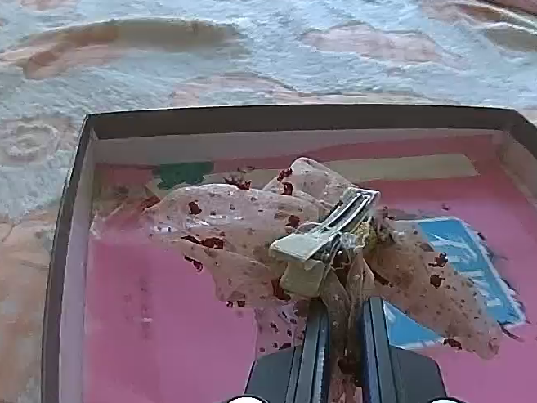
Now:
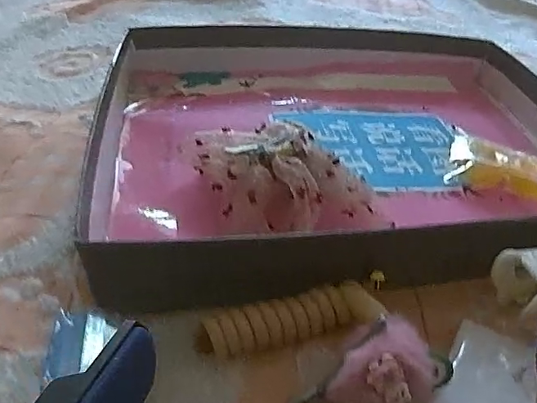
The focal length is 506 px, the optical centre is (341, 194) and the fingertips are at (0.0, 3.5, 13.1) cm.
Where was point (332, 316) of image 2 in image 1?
out of view
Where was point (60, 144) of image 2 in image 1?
[15, 280]
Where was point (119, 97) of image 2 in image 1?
[82, 211]
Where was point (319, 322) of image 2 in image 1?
out of view
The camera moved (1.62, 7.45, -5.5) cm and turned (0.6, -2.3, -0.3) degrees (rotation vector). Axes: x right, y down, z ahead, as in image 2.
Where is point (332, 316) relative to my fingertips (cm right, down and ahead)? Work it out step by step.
Match in image 1: out of view, so can't triangulate
Depth by eye ≈ 19.1 cm
Right of the camera = (x − centre x) × depth / focal length = (332 − 341) × 19.1 / 506 = -0.3 cm
Down from the camera = (y − centre y) × depth / focal length = (316 − 194) × 19.1 / 506 = 4.6 cm
Offset = (right, down, depth) − fingertips = (-0.3, 4.6, 19.1) − (0.0, 3.5, 13.1) = (-0.3, 1.1, 6.0) cm
Would the fingertips close on that exact spot? no
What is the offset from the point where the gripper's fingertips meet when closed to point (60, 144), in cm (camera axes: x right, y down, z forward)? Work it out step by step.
Match in image 1: (15, 280)
Lens distortion: too large to triangulate
Depth by eye ≈ 27.4 cm
Right of the camera ≈ -17.2 cm
Down from the camera ≈ -3.1 cm
Offset = (right, down, depth) − fingertips = (-17.2, -3.1, 27.4) − (0.0, 3.5, 13.1) = (-17.2, -6.6, 14.3) cm
Would the fingertips close on that exact spot? no
